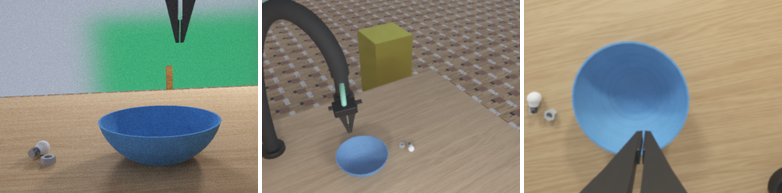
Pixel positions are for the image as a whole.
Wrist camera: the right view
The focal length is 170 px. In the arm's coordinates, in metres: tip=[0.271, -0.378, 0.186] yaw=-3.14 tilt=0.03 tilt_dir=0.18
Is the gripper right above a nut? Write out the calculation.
Nut: at (548, 116)
Where the gripper would land: (653, 94)
Offset right in the image ≈ -0.202 m
Offset up in the image ≈ -0.046 m
Image right, in the arm's axes = (cos(yaw), sin(yaw)) = (cos(-3.14), sin(-3.14)) = (-1.000, -0.002)
Image up, in the arm's axes = (-sin(yaw), cos(yaw)) = (0.002, -1.000)
Move = offset right × image right + offset up × image up = -0.202 × (-1.000, -0.002) + (-0.046) × (0.002, -1.000) = (0.202, 0.046) m
Goal = tip + move = (0.271, -0.378) + (0.202, 0.046) = (0.473, -0.332) m
Length of the move = √(0.202² + 0.046²) = 0.207 m
Lined up (within 0.02 m)? 0.207 ≥ 0.02, so no
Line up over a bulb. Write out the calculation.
Bulb: at (533, 102)
Where the gripper would land: (653, 94)
Offset right in the image ≈ -0.215 m
Offset up in the image ≈ -0.013 m
Image right, in the arm's axes = (cos(yaw), sin(yaw)) = (cos(-3.14), sin(-3.14)) = (-1.000, -0.002)
Image up, in the arm's axes = (-sin(yaw), cos(yaw)) = (0.002, -1.000)
Move = offset right × image right + offset up × image up = -0.215 × (-1.000, -0.002) + (-0.013) × (0.002, -1.000) = (0.215, 0.013) m
Goal = tip + move = (0.271, -0.378) + (0.215, 0.013) = (0.486, -0.365) m
Length of the move = √(0.215² + 0.013²) = 0.215 m
Lined up already (within 0.02 m)? 0.215 ≥ 0.02, so no
